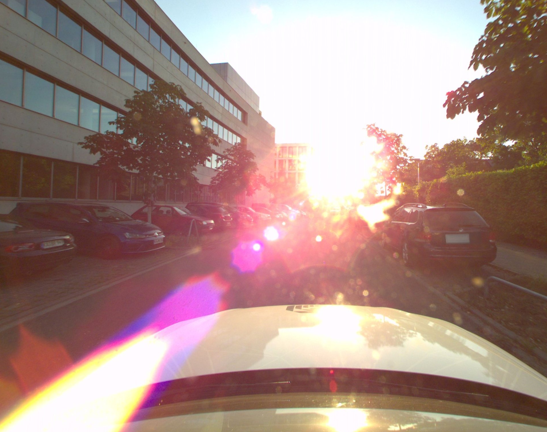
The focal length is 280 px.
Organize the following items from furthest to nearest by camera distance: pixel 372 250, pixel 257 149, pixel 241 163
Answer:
1. pixel 257 149
2. pixel 241 163
3. pixel 372 250

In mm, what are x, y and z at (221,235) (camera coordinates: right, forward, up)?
(-2487, 14249, -930)

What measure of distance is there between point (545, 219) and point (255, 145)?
120 ft

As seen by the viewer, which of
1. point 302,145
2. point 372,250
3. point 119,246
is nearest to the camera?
point 119,246

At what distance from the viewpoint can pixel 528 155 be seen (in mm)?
11622

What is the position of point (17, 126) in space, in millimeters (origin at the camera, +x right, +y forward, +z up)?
(-9690, 11677, 3420)

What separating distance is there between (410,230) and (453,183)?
8209 millimetres

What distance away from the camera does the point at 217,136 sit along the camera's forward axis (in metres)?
11.2

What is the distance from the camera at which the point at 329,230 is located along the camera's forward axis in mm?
16652

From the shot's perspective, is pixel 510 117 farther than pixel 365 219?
No

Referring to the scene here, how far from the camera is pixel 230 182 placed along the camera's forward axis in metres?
21.5

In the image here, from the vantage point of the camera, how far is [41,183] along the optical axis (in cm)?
3682

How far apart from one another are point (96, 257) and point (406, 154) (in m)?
12.2

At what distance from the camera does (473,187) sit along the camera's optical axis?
10260 mm

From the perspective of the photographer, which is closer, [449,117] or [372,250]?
[449,117]

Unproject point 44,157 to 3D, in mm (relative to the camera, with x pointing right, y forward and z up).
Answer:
(-9581, 12842, 2503)

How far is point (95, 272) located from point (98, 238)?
149 centimetres

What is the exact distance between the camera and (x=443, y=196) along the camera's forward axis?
42.2 ft

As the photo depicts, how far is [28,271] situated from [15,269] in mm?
202

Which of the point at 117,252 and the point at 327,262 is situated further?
the point at 117,252

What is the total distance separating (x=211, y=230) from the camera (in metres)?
13.9

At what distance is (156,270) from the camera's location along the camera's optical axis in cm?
697

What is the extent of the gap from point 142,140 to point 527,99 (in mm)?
9898
